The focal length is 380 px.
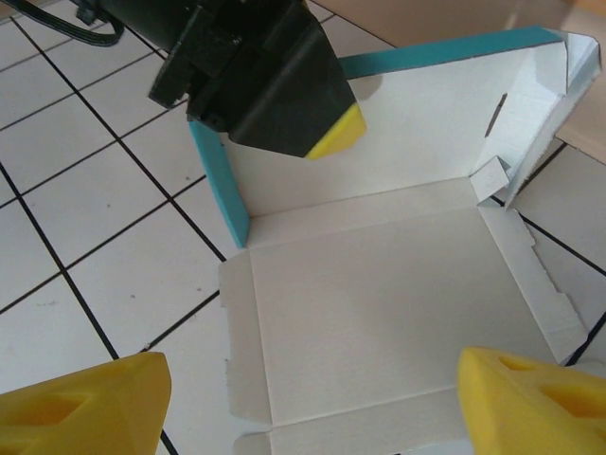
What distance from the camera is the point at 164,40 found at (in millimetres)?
152

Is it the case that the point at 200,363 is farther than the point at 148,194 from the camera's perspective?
No

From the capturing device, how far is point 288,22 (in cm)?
14.1

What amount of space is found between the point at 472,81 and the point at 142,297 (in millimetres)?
272

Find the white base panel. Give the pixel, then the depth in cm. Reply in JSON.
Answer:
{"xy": [369, 295], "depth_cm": 27.3}

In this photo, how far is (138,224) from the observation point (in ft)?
1.031

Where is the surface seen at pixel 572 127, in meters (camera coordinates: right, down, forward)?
(0.236, -0.091, 0.324)

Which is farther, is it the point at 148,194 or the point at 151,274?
the point at 148,194

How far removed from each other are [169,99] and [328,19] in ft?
1.246

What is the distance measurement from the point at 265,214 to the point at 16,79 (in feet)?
1.170

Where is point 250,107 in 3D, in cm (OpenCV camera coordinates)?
(-2.3, -5.3, 16.1)

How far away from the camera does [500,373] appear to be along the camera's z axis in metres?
0.074

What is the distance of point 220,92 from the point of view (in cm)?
15.8

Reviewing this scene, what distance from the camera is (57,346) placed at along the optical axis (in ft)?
0.865

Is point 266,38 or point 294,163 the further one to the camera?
point 294,163

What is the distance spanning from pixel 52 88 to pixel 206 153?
317mm

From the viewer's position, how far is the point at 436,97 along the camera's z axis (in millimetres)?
236

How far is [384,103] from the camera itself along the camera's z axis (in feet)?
0.759
